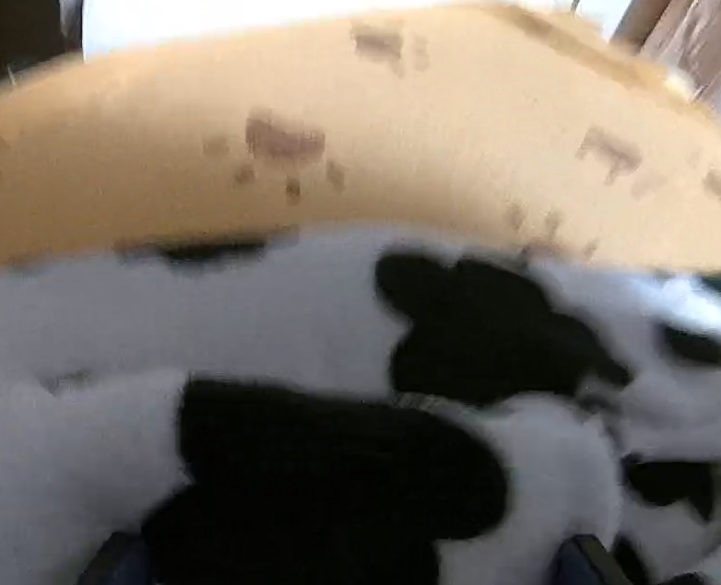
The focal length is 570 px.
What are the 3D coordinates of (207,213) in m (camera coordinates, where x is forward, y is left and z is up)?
(0.231, 0.063, 0.034)

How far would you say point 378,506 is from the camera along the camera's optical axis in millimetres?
112

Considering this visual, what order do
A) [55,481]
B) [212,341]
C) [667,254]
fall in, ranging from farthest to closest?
[667,254], [212,341], [55,481]

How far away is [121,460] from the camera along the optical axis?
0.107 meters

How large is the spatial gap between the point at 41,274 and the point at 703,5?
0.806 metres

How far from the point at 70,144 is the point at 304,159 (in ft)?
0.371

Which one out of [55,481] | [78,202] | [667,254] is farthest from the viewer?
[667,254]

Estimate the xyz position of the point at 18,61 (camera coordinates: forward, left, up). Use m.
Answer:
(0.257, 0.186, 0.137)

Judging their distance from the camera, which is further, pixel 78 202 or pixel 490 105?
pixel 490 105

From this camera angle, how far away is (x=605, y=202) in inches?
12.43

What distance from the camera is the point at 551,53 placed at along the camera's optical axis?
433 millimetres

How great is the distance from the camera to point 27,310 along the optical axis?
0.474 ft

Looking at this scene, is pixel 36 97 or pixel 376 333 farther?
pixel 36 97

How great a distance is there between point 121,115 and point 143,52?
67mm

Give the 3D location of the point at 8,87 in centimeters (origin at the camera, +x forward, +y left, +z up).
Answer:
(25.6, 19.0, 12.2)

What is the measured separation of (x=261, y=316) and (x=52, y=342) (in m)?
0.059

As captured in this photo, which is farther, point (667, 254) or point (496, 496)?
point (667, 254)

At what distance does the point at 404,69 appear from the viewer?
34.6 cm

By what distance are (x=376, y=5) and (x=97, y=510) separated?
16.12 inches

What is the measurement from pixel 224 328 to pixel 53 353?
0.048 meters

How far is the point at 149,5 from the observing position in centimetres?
30.4

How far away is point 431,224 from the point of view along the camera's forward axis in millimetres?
259

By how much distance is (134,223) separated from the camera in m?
0.218
